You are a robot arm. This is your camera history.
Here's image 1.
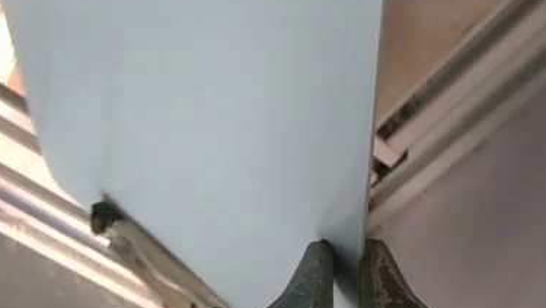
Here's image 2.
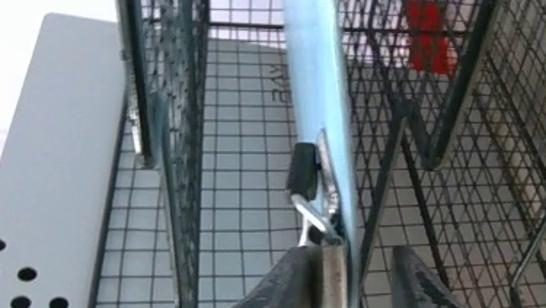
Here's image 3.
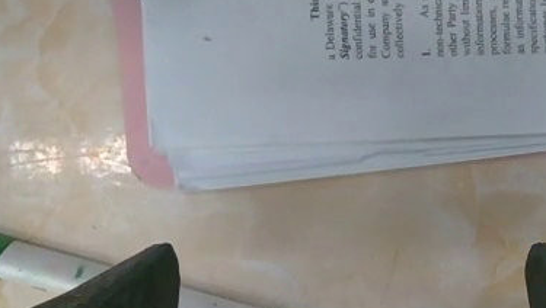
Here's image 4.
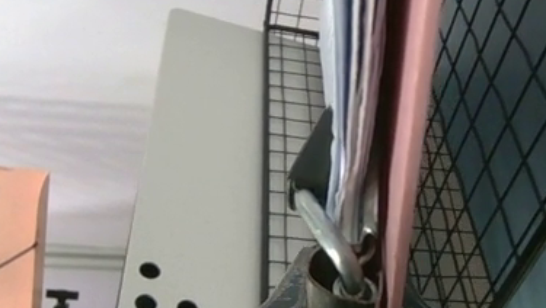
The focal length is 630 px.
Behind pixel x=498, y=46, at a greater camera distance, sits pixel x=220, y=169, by 5.5 in.
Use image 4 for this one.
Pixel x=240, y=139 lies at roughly 12.4 in from the camera.
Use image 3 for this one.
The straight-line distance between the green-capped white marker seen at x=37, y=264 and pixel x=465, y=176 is 5.4 in.
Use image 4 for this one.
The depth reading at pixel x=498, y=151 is 5.9 in.
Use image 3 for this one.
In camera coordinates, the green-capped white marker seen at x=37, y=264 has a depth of 8.1 in.
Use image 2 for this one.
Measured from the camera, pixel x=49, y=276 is 12.3 in away.
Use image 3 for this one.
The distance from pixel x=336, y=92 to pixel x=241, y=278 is 2.7 in.
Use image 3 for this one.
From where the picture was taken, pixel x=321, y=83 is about 7.9 in away.
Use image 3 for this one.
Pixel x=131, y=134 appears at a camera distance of 8.3 in.
